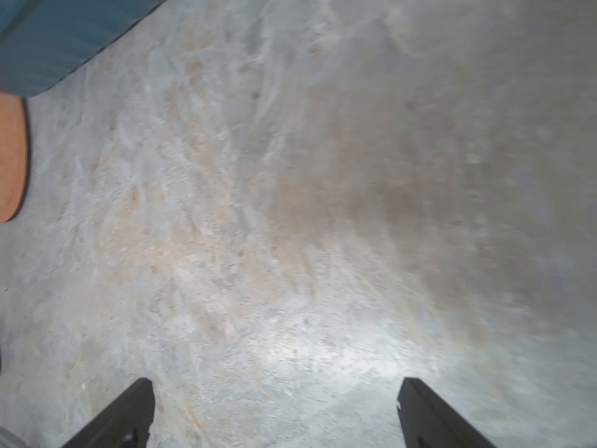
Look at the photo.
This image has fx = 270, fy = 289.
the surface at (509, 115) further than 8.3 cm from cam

Yes

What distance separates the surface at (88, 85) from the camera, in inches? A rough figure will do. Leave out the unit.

9

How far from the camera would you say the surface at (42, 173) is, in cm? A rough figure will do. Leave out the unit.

29

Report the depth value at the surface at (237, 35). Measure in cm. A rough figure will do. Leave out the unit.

17

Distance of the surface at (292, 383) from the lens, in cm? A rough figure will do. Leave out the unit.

18

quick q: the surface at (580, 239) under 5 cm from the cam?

No

